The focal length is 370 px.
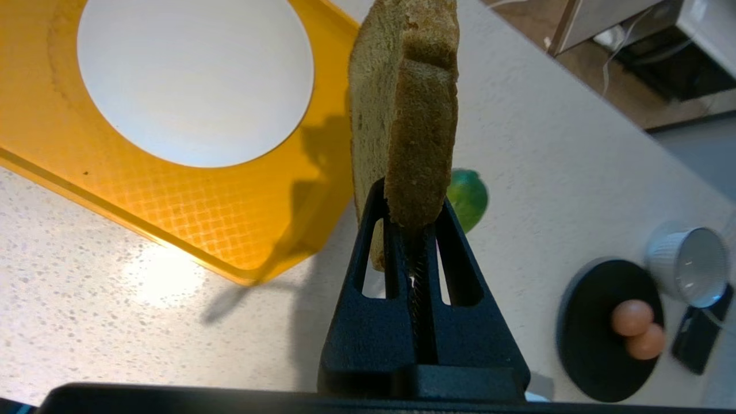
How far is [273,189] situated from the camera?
384 mm

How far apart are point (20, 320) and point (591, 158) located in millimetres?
668

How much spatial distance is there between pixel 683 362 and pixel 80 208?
2.659 ft

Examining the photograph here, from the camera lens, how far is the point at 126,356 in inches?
13.48

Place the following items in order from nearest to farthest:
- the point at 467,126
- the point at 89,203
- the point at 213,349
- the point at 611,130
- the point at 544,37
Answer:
the point at 89,203 < the point at 213,349 < the point at 467,126 < the point at 611,130 < the point at 544,37

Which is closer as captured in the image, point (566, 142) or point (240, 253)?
point (240, 253)

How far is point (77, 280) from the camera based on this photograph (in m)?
0.33

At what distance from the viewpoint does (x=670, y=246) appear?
0.52 metres

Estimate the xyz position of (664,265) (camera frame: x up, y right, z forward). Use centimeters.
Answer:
(-7.8, 41.9, 52.1)

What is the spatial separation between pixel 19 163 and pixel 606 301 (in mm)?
687

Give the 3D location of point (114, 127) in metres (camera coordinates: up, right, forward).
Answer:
(0.076, -0.233, 0.338)

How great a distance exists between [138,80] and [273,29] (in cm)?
13.4

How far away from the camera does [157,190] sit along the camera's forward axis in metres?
0.35

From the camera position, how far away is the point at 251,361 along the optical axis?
14.94 inches

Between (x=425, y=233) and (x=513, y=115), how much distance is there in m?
0.44

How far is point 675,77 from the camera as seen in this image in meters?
1.78

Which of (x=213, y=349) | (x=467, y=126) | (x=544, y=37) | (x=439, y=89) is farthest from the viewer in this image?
(x=544, y=37)

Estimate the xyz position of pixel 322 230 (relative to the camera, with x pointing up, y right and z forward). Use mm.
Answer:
(-20, -46, 374)

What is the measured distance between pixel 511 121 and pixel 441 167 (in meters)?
0.43

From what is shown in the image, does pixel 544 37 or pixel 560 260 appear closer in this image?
pixel 560 260

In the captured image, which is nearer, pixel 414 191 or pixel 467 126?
pixel 414 191

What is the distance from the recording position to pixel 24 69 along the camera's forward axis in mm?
318

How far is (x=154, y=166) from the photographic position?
349 mm
